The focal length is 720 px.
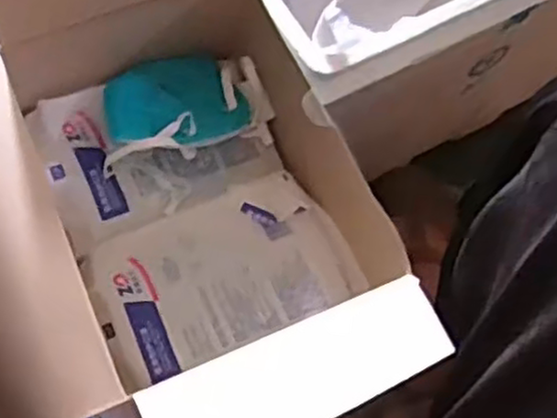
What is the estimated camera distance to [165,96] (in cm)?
54.5

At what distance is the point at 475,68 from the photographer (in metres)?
0.667

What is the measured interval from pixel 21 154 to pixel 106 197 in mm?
96

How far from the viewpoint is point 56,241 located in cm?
43.8

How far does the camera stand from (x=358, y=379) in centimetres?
40.2

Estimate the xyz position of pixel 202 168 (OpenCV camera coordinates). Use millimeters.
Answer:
(-64, -32, 581)

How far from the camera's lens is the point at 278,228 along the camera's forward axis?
1.828ft

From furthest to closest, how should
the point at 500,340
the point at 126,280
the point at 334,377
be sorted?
the point at 126,280, the point at 334,377, the point at 500,340

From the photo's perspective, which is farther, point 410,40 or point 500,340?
point 410,40

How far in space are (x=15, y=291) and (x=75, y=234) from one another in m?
0.099

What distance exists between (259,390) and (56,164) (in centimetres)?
24.1

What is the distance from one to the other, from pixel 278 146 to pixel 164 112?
0.350 ft

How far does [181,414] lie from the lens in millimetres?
395

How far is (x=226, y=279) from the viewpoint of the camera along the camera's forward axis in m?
0.540

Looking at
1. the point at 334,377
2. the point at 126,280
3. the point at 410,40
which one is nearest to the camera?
the point at 334,377

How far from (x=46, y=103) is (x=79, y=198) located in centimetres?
8.7

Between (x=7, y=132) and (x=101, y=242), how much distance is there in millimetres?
116

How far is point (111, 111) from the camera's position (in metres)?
0.517

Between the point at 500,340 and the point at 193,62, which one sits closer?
the point at 500,340

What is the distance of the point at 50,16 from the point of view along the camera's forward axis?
0.489 metres

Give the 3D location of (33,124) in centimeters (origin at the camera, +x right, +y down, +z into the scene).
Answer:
(-19.3, -6.6, 54.3)

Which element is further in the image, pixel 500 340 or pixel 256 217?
pixel 256 217

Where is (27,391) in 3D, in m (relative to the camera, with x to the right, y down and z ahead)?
(-0.156, 0.113, 0.425)
